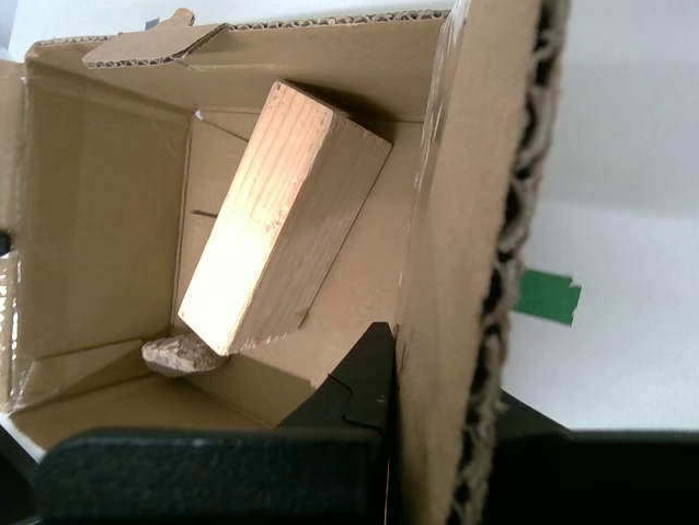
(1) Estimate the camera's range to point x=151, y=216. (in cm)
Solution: 29.1 centimetres
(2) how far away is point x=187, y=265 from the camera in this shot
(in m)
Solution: 0.308 metres
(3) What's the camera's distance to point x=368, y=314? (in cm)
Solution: 23.1 centimetres
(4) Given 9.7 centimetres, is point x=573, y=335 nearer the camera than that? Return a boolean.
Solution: false
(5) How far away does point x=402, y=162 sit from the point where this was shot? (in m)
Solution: 0.218 metres
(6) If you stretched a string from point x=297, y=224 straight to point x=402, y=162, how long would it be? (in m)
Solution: 0.066 metres
